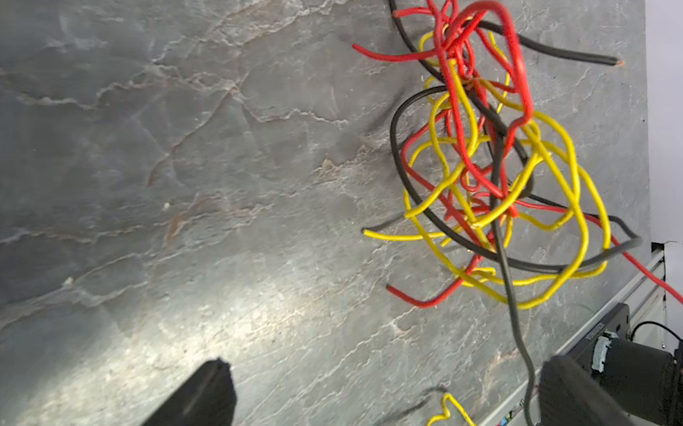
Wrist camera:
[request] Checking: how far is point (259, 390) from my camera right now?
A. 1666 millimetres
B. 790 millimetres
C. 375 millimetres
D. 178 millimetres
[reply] D
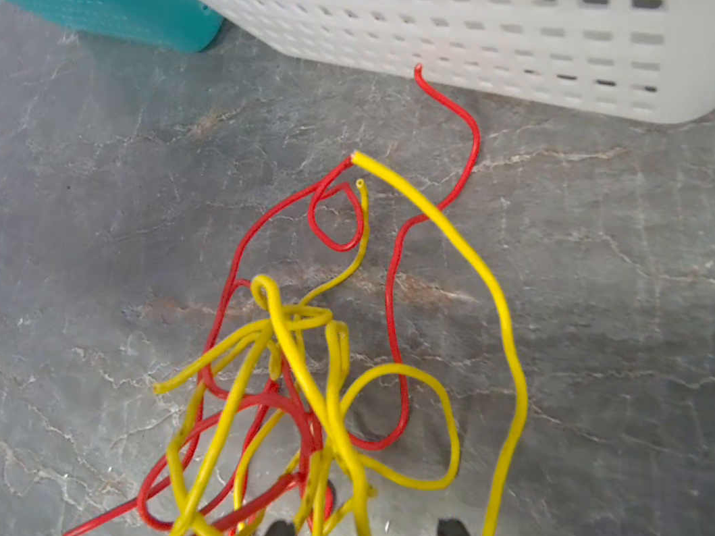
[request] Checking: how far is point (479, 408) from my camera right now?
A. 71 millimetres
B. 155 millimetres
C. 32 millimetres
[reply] B
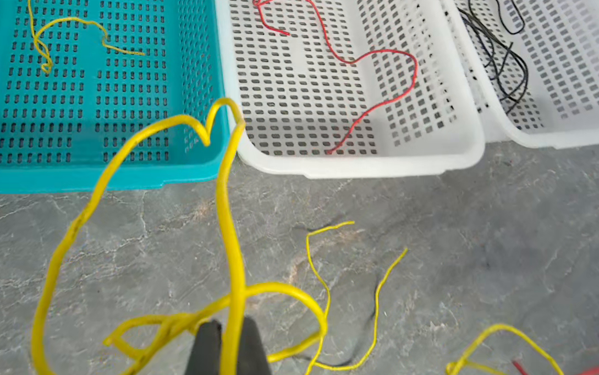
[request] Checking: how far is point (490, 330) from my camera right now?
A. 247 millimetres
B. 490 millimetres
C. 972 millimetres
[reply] B
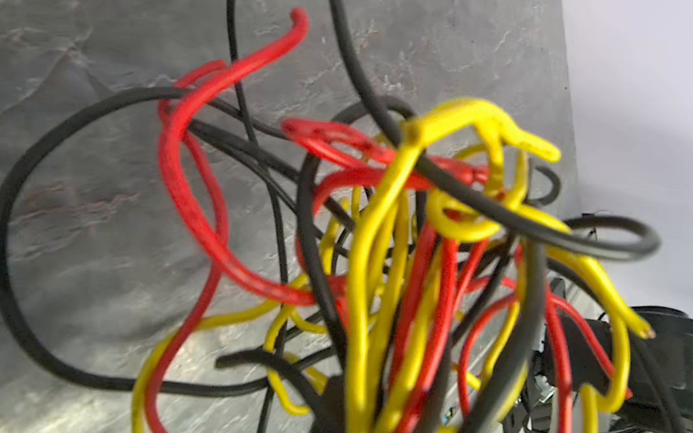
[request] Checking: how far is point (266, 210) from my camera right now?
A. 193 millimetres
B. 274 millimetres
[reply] A
